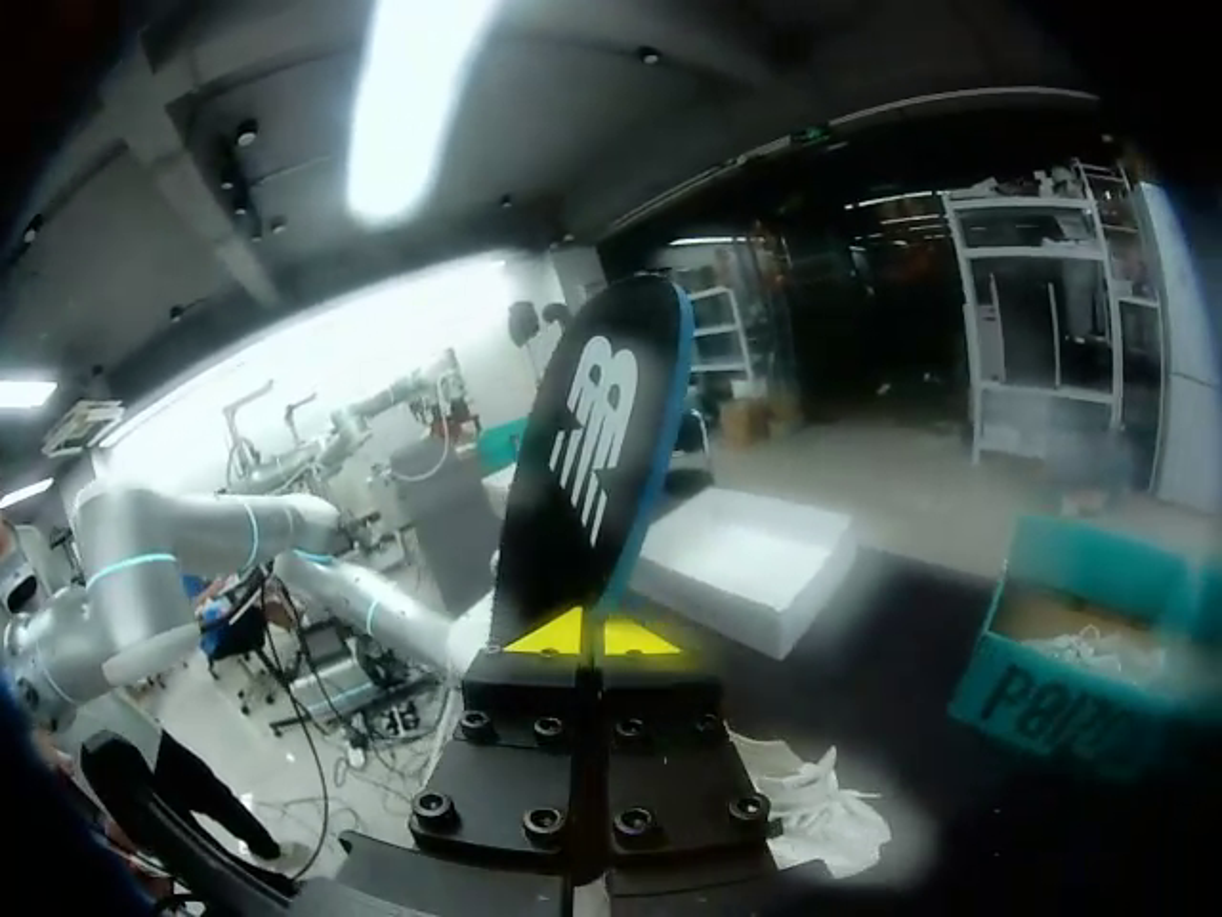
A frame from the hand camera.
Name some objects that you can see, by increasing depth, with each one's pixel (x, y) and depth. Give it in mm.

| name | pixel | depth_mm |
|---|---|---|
| white box | [757, 572] | 592 |
| cardboard box | [743, 423] | 3254 |
| white box | [751, 388] | 3318 |
| cardboard box | [785, 407] | 3378 |

